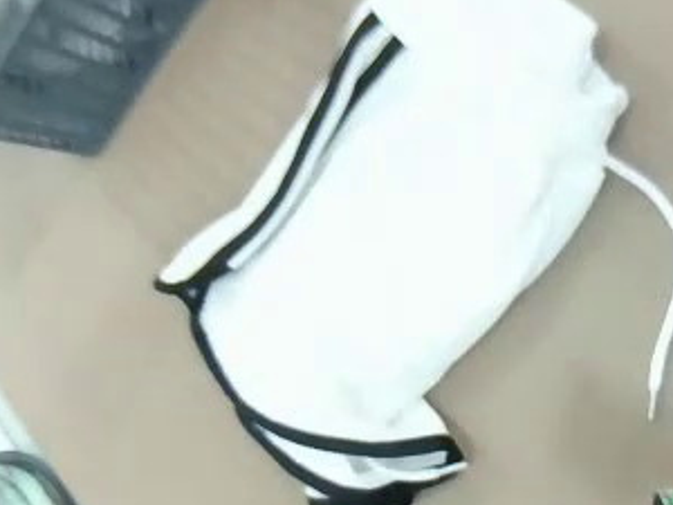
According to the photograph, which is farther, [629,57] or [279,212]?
[279,212]

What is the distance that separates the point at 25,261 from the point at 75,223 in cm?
6.2

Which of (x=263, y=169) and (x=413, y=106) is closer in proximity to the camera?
(x=413, y=106)

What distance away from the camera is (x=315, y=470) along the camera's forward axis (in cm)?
41.1

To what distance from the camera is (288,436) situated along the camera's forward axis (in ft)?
1.37

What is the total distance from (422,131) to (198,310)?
17.7 centimetres

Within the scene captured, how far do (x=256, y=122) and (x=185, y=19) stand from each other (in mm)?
106

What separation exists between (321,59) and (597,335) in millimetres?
235

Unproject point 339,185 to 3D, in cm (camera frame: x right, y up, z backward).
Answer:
(0.1, 3.6, -44.2)

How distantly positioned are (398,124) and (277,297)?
11.5cm

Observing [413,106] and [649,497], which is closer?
[649,497]

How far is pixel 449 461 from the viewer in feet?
1.31

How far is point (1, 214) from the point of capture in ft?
2.08

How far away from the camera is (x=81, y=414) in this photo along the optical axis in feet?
1.83

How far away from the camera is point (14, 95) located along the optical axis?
1.581 feet

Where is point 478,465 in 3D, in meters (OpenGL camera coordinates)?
(0.073, -0.110, -0.408)

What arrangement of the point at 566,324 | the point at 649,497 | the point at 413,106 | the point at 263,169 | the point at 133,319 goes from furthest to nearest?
the point at 133,319 > the point at 263,169 > the point at 413,106 > the point at 566,324 > the point at 649,497

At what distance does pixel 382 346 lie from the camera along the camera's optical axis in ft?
1.38

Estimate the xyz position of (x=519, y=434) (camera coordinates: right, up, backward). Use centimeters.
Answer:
(9.2, -9.2, -40.0)

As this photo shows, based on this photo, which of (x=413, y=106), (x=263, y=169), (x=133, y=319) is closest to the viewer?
(x=413, y=106)

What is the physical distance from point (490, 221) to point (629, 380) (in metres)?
0.10

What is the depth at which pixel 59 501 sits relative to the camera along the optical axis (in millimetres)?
753

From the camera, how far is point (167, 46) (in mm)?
553
